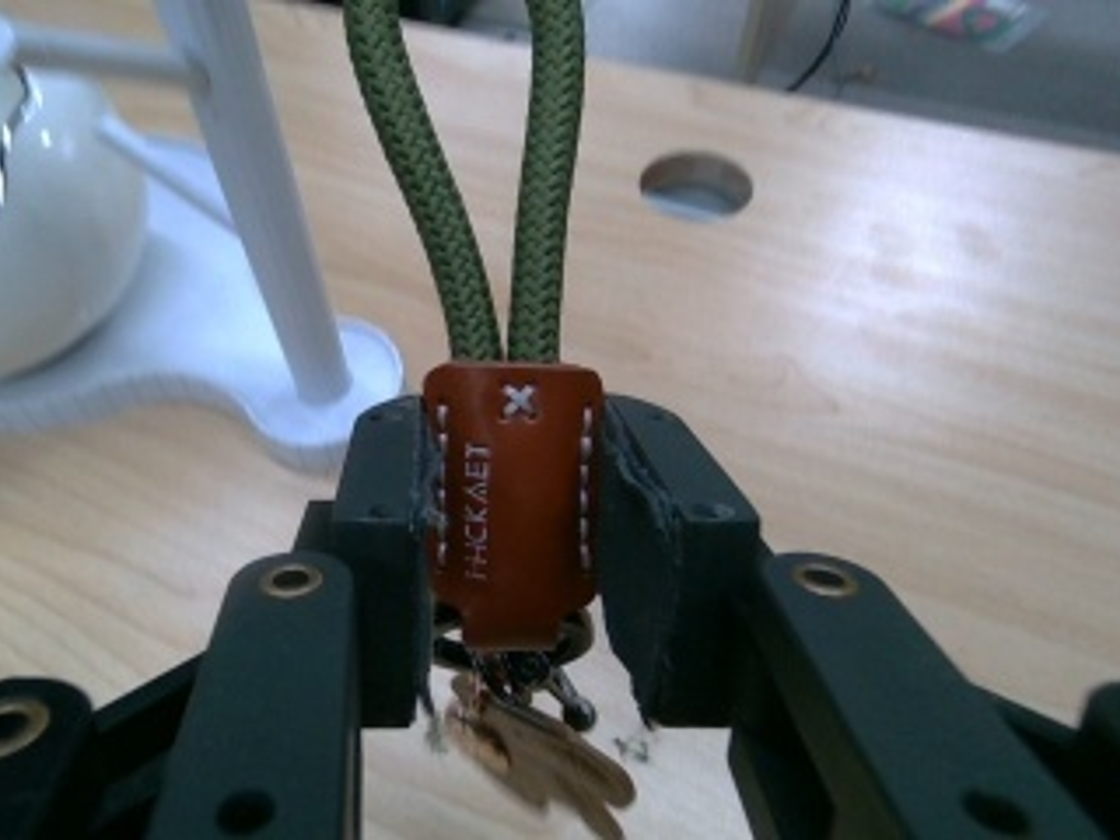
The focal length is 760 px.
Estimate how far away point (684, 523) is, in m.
0.074
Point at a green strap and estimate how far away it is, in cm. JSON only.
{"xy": [474, 299], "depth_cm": 10.4}
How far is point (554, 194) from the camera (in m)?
0.099
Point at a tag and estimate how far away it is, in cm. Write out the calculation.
Location: (509, 411)
Edge pixels: (514, 365), (514, 649)
Size in the image = 649 - 365 = 284 px
Real size ≈ 3.5 cm
Depth = focal length * real size / size in the image = 760 * 3.5 / 284 = 9.4 cm
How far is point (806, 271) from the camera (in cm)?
30.5
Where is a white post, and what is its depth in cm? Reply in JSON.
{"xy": [246, 124], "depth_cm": 18.2}
